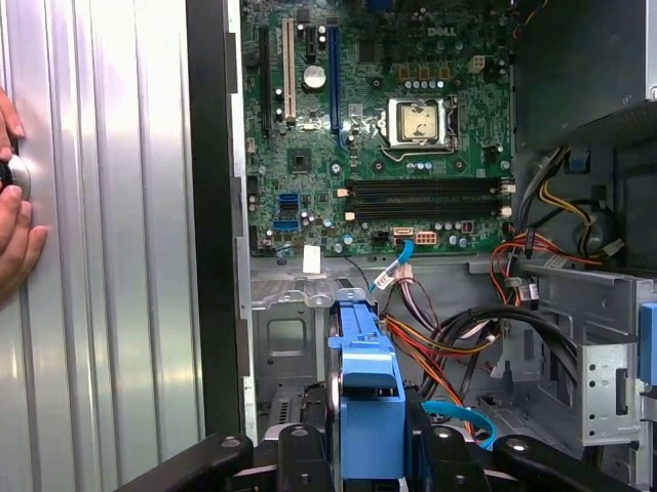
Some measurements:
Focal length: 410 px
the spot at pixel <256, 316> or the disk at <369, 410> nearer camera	the disk at <369, 410>
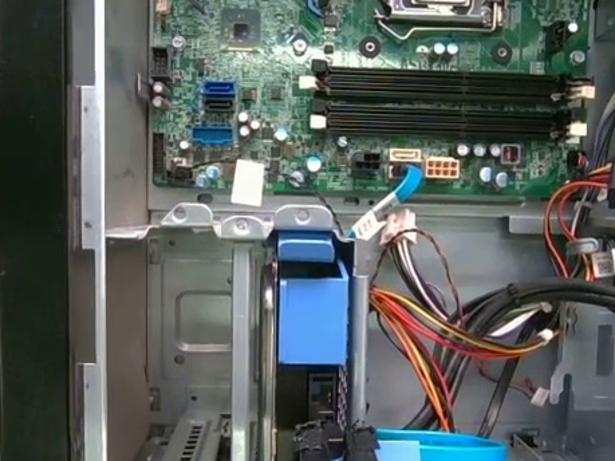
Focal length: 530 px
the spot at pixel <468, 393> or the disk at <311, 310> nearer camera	the disk at <311, 310>
